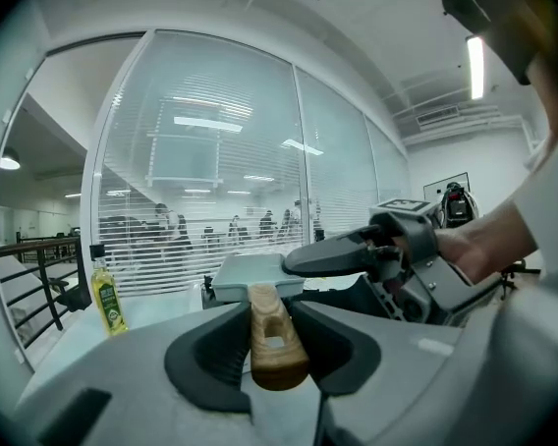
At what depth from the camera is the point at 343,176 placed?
1.106 metres

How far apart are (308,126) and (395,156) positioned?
191.9 cm

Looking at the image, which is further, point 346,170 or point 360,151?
point 360,151

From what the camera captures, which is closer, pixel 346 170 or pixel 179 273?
pixel 179 273

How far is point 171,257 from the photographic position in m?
0.525

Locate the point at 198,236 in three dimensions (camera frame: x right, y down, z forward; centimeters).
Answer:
(-34.9, 5.5, 59.6)

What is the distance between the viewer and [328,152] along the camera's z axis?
40.26 inches

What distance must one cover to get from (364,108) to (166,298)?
245.1 cm

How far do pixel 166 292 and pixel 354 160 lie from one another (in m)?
1.591

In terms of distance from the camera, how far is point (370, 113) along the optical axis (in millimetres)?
1518

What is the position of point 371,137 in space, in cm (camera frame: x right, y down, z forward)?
(107.7, -100.8, 145.9)

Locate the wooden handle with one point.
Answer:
(272,337)

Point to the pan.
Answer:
(251, 270)

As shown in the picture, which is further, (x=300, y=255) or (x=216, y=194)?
(x=216, y=194)

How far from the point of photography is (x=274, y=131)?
799mm

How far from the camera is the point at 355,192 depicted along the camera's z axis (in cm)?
119.3

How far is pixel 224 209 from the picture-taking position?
26.14 inches

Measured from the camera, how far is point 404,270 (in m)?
0.108

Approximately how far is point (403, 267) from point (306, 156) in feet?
3.035
